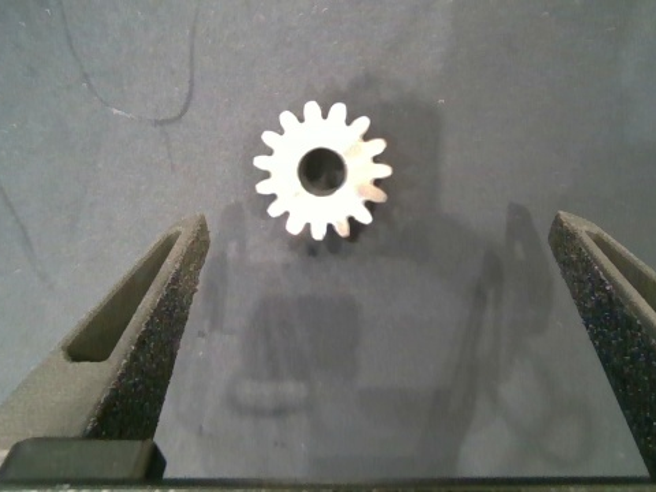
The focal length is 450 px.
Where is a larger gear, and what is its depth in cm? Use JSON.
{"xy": [321, 164], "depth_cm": 14.9}
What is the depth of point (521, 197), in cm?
16.1
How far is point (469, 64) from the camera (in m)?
0.150
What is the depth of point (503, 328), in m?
0.174
